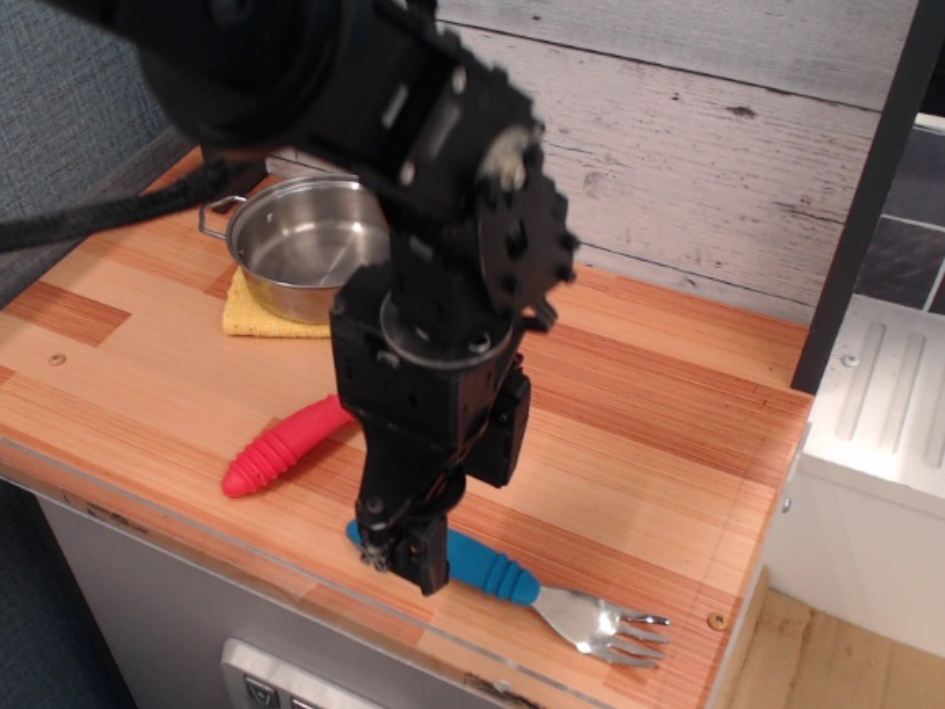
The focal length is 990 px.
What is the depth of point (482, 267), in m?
0.257
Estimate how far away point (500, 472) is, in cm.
39.2
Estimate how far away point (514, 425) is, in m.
0.365
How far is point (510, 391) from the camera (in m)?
0.360
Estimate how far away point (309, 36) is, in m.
0.167
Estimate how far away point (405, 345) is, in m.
0.290
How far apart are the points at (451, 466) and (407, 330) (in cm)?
6.8
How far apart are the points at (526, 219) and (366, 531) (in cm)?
12.9
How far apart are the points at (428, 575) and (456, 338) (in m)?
0.097
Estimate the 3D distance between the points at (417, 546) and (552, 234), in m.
0.113
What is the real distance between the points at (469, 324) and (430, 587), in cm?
11.3
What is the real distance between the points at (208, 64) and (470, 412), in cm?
17.6
